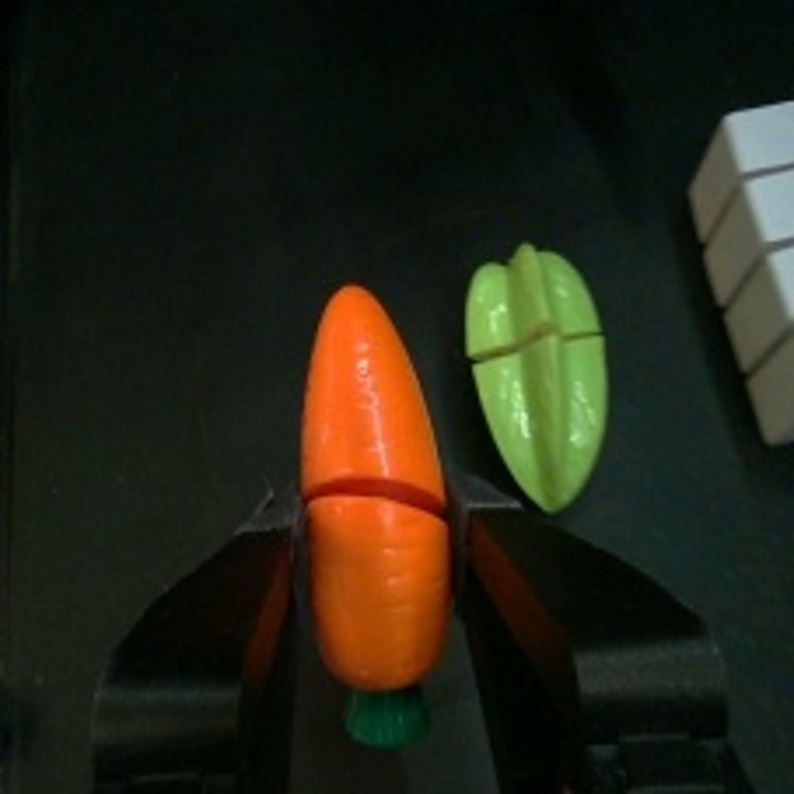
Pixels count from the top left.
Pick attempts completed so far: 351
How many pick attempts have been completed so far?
351 pick attempts
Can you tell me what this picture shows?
A black gripper is around a toy carrot on a dark surface, with a green toy starfruit and some white blocks nearby.
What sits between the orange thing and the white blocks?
A green toy starfruit lies between them.
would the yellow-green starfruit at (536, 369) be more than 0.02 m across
Yep.
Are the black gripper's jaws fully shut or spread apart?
Spread apart
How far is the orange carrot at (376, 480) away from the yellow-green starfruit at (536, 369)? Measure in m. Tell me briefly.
Roughly 0.107 m.
